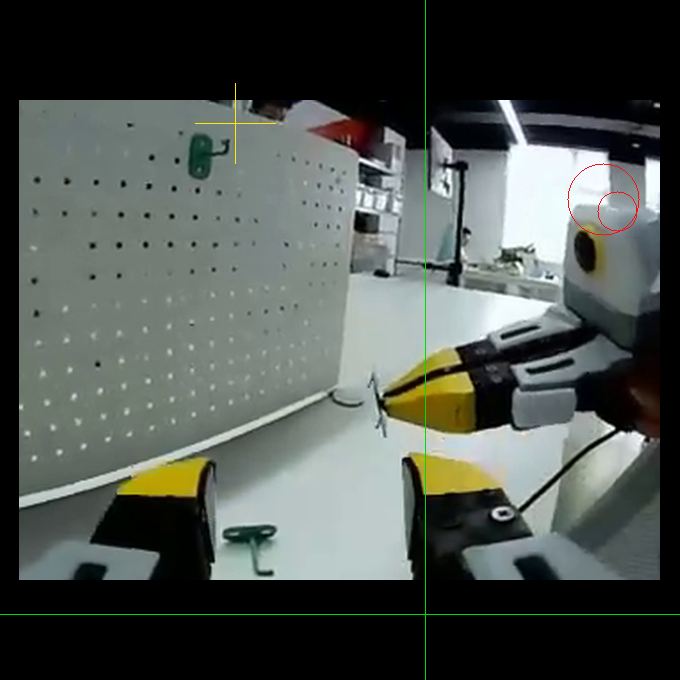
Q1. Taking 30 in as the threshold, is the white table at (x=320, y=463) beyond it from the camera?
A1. No.

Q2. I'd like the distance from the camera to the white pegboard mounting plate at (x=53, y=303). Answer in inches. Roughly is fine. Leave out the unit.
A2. 9

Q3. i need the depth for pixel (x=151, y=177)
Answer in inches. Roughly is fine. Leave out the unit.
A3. 11

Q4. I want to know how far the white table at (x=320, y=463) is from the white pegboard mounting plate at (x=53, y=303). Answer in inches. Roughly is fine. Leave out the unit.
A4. 12

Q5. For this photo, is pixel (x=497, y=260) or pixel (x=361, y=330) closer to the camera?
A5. pixel (x=361, y=330)

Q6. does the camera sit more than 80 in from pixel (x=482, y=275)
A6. Yes.

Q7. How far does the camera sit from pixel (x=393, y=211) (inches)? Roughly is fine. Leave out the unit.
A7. 182

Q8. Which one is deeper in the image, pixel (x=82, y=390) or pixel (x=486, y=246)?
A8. pixel (x=486, y=246)

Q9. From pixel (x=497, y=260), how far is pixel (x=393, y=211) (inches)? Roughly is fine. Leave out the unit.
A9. 65

